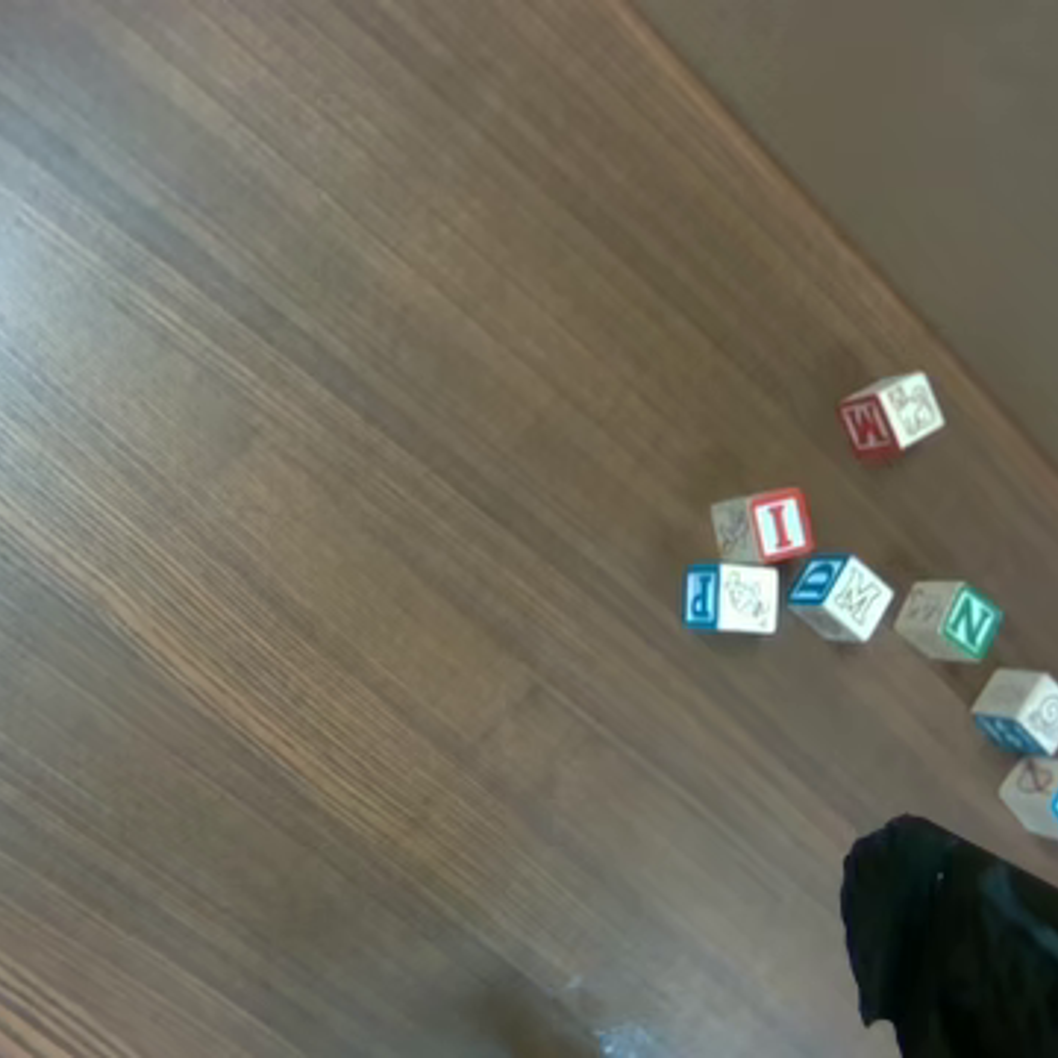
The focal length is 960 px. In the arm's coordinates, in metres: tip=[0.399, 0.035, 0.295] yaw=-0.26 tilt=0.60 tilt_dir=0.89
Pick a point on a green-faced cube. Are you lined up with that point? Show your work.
Green-faced cube: pixel (950, 618)
Going straight down, the gripper lands at: (209, 673)
Gap right in the image ≈ 0.350 m
Gap up in the image ≈ 0.026 m
Image right, in the arm's axes = (cos(yaw), sin(yaw)) = (cos(-0.26), sin(-0.26)) = (0.966, -0.257)
Image up, in the arm's axes = (-sin(yaw), cos(yaw)) = (0.257, 0.966)
Move = gap right × image right + gap up × image up = 0.350 × (0.966, -0.257) + 0.026 × (0.257, 0.966) = (0.345, -0.065) m
Target = tip + move = (0.399, 0.035) + (0.345, -0.065) = (0.744, -0.030) m
Length of the move = √(0.345² + (-0.065)²) = 0.351 m
Lined up (within 0.02 m)? 0.351 ≥ 0.02, so no
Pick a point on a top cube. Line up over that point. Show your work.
Top cube: pixel (891, 415)
Going straight down, the gripper lands at: (209, 673)
Gap right in the image ≈ 0.318 m
Gap up in the image ≈ 0.123 m
Image right, in the arm's axes = (cos(yaw), sin(yaw)) = (cos(-0.26), sin(-0.26)) = (0.966, -0.257)
Image up, in the arm's axes = (-sin(yaw), cos(yaw)) = (0.257, 0.966)
Move = gap right × image right + gap up × image up = 0.318 × (0.966, -0.257) + 0.123 × (0.257, 0.966) = (0.339, 0.037) m
Target = tip + move = (0.399, 0.035) + (0.339, 0.037) = (0.738, 0.072) m
Length of the move = √(0.339² + 0.037²) = 0.341 m
Lined up to begin with (within 0.02 m)? 0.341 ≥ 0.02, so no
